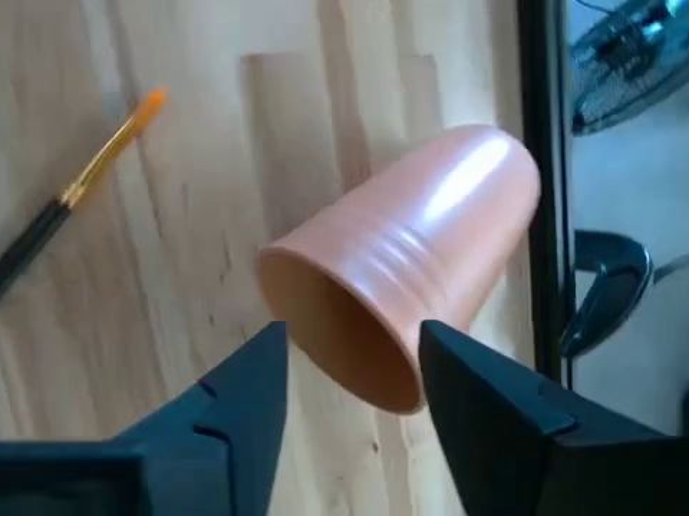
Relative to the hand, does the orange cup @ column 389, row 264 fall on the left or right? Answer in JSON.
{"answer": "right"}
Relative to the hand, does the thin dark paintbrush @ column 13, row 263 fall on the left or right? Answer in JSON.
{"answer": "left"}
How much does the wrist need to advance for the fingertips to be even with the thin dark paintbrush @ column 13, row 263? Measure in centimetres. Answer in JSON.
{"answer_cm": 5.2}
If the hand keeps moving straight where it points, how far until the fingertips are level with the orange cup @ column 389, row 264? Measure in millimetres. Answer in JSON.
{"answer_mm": 40}
